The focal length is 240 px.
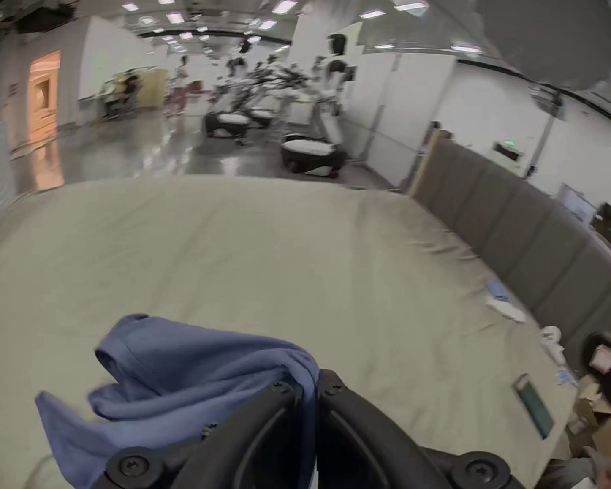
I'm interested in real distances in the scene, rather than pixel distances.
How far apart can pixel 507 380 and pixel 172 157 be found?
3231mm

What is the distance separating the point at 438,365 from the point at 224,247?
1.627 feet

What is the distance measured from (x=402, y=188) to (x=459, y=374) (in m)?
2.57

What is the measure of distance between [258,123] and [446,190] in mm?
4368

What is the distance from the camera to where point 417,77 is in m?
2.25

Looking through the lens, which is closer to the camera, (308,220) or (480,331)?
(480,331)

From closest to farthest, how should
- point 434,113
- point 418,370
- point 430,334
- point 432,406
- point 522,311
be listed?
point 432,406
point 418,370
point 430,334
point 522,311
point 434,113

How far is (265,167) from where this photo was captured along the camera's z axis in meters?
2.52

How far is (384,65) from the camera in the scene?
2763 millimetres

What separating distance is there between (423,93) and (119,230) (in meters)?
3.01

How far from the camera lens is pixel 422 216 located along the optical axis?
0.96m

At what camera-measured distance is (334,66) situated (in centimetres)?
188.4

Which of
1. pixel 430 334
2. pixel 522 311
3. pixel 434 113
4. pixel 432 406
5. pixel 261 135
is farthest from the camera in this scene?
pixel 261 135

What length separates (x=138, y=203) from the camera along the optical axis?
0.59 meters

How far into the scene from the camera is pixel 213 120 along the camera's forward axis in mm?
3128

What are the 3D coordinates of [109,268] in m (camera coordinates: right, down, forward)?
(-0.392, 0.037, 0.374)

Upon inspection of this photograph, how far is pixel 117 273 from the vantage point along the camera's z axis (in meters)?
0.37

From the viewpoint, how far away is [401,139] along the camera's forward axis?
264.5 cm

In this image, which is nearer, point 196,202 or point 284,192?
point 196,202

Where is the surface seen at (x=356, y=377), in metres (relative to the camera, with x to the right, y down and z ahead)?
(0.075, 0.199, 0.316)

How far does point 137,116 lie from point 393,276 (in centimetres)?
774.2

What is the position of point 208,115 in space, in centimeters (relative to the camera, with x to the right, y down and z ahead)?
(-145.4, -195.6, 312.5)

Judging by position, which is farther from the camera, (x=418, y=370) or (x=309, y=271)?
(x=309, y=271)
